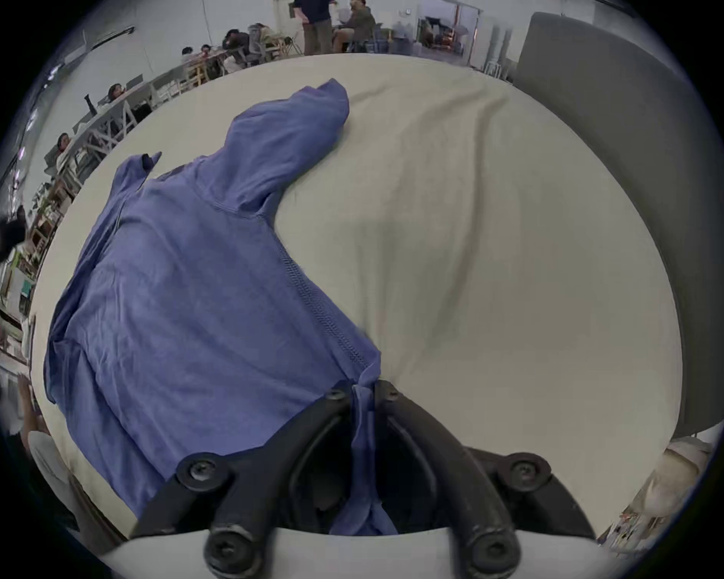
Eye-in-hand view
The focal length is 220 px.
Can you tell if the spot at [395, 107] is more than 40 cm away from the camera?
no
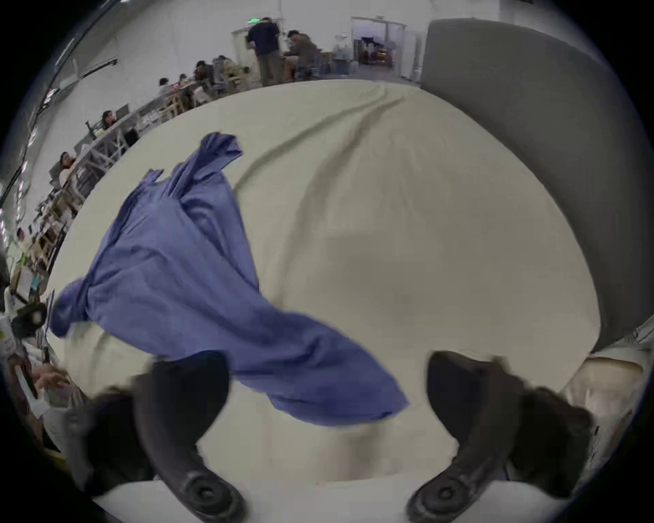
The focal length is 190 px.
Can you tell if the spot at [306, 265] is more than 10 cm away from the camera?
yes
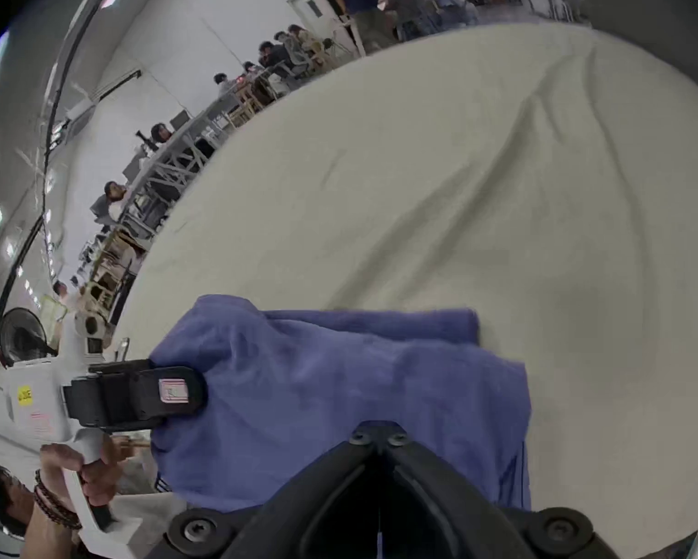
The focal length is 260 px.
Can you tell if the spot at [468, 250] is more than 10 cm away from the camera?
yes
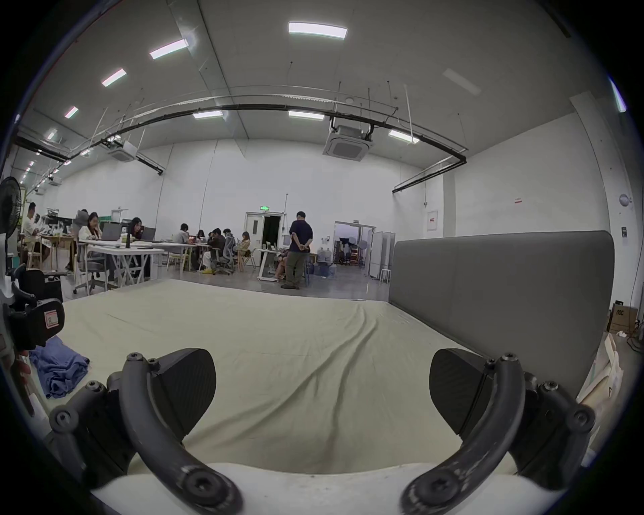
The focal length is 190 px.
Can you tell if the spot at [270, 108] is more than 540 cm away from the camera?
no
